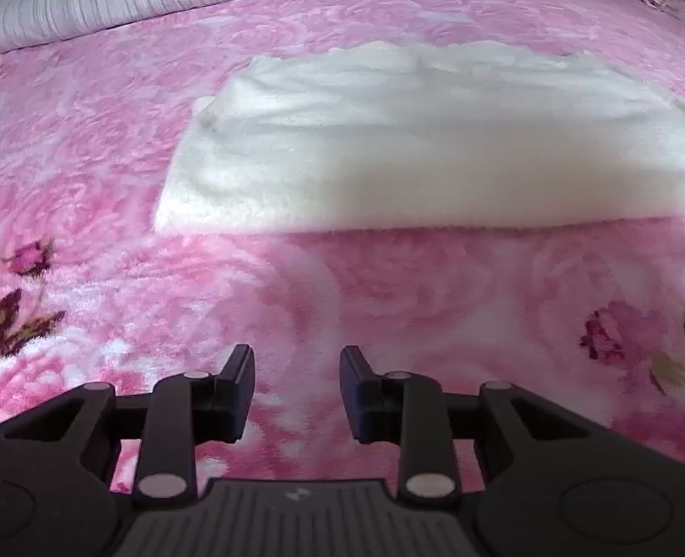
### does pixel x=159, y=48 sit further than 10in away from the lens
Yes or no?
yes

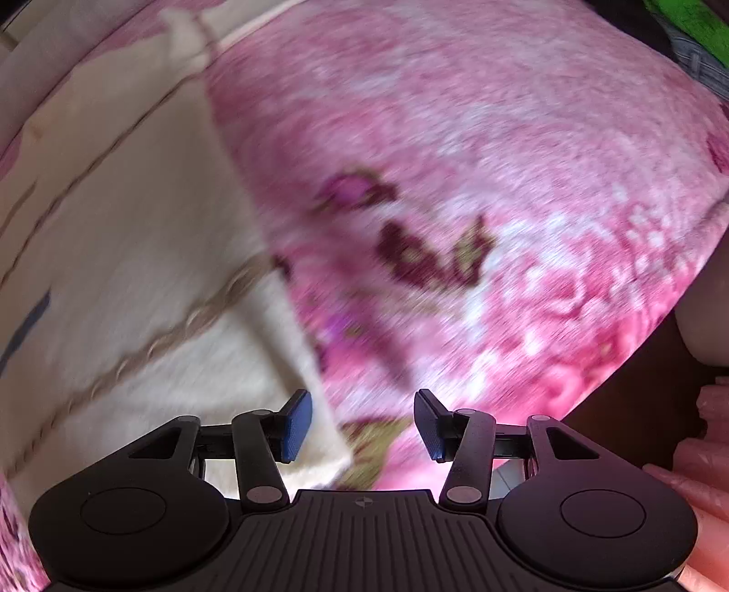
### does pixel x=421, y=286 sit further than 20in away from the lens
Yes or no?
no

